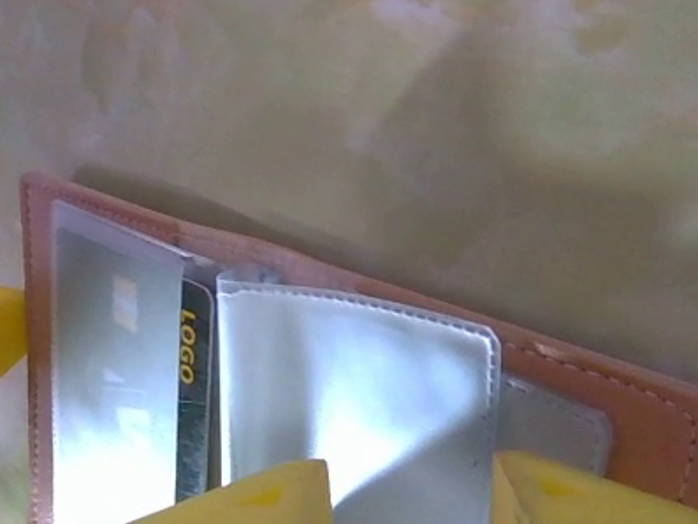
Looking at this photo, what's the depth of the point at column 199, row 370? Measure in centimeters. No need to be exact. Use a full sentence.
The z-distance from the camera to the point at column 199, row 370 is 13 centimeters.
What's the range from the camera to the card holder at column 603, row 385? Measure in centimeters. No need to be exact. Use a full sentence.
The card holder at column 603, row 385 sits 9 centimeters from the camera.
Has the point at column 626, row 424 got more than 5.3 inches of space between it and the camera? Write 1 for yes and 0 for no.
0
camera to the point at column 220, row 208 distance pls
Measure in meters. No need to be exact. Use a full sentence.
Along the camera's viewing axis, the point at column 220, row 208 is 0.14 meters out.
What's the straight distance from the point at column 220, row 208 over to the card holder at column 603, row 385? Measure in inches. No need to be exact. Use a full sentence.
The vector from the point at column 220, row 208 to the card holder at column 603, row 385 has a length of 3 inches.
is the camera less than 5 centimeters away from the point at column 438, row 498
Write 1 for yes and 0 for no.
0
